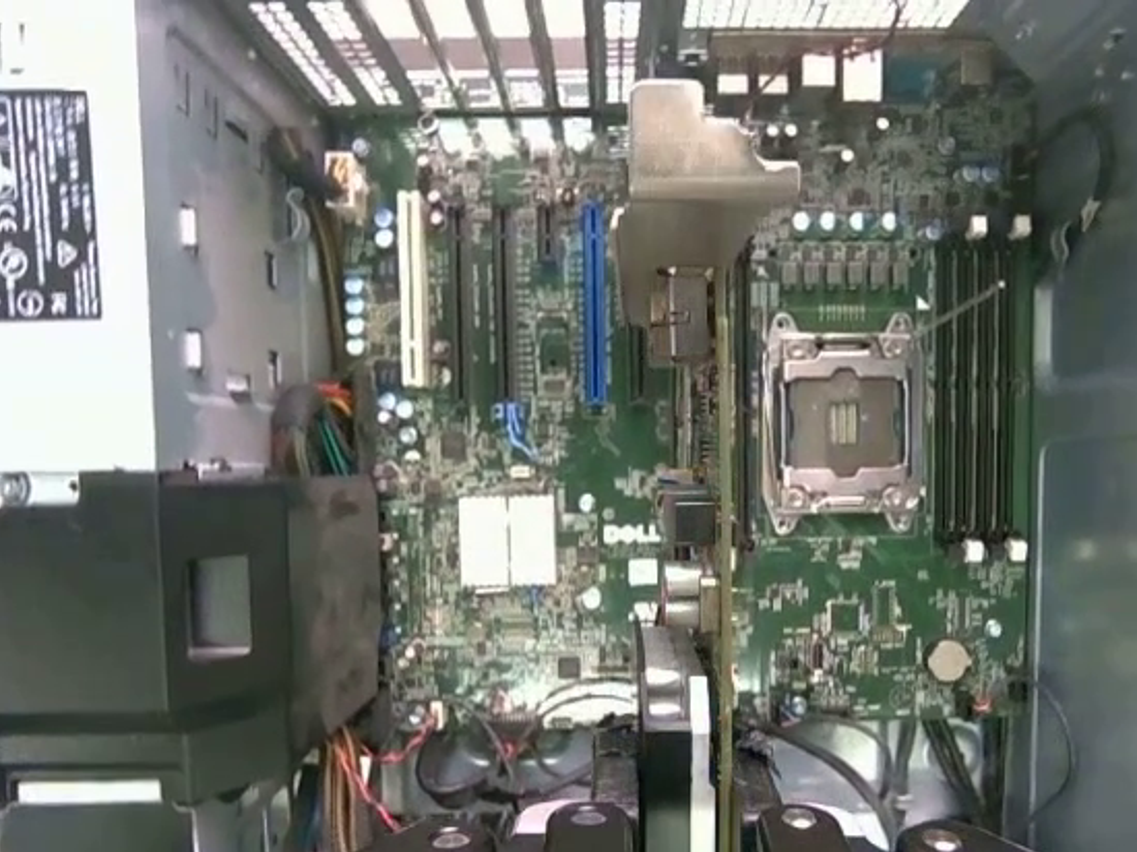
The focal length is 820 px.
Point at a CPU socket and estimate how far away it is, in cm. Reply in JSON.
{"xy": [840, 402], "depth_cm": 38.2}
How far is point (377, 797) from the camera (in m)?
0.367
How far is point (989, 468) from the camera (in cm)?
38.6
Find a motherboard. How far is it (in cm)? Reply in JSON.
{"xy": [538, 453], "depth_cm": 38.1}
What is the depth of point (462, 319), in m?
0.376
